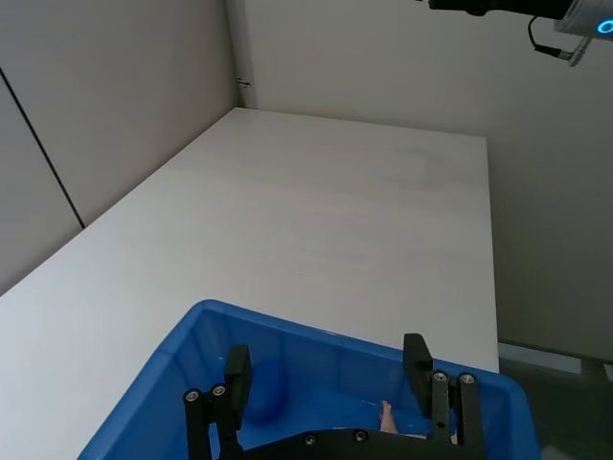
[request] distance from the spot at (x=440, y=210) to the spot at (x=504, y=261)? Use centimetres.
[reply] 39.5
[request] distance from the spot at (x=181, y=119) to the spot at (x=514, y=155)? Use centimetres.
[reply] 58.5
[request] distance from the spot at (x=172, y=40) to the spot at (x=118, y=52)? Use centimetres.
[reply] 11.5
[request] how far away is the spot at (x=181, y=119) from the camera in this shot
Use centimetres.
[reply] 63.8
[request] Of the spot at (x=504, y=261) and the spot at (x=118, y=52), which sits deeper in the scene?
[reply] spot at (x=504, y=261)
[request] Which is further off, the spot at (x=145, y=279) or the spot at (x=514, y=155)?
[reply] spot at (x=514, y=155)
